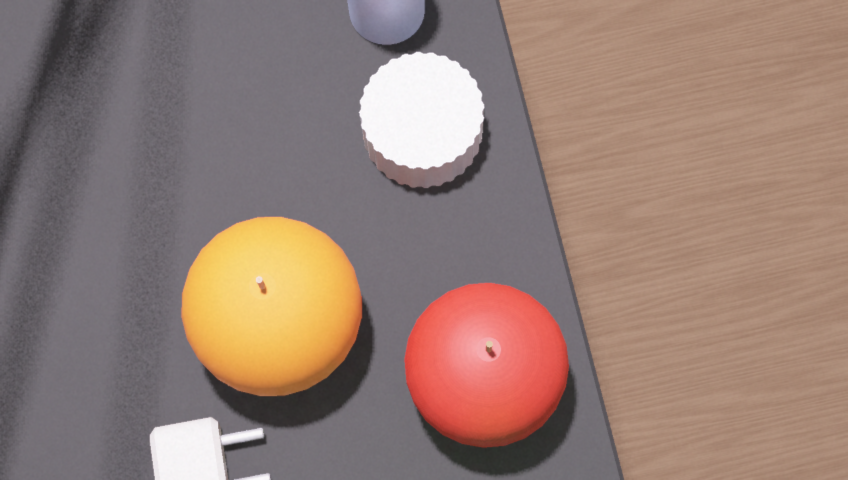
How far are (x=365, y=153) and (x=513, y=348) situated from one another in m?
0.131

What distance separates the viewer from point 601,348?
52.74 inches

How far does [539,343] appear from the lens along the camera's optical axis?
56.1 cm

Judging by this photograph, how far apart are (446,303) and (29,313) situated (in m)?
0.186

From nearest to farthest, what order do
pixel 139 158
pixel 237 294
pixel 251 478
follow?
pixel 237 294 → pixel 251 478 → pixel 139 158

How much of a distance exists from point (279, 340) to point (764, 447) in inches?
33.54

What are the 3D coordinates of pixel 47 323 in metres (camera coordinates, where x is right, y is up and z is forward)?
(-0.161, -0.036, 0.623)

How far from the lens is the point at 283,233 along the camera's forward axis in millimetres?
570

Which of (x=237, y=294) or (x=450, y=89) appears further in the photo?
(x=450, y=89)

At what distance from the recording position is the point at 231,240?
570 mm

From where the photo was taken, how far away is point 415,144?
61.5cm

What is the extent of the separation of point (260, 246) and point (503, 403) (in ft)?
0.366

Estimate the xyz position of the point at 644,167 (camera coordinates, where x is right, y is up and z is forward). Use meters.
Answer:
(0.210, 0.069, 1.387)

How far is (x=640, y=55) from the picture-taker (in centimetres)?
141.8

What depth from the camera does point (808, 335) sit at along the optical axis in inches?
52.77

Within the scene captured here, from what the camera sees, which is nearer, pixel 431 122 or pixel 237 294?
pixel 237 294

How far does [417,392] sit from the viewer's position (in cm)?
57.0
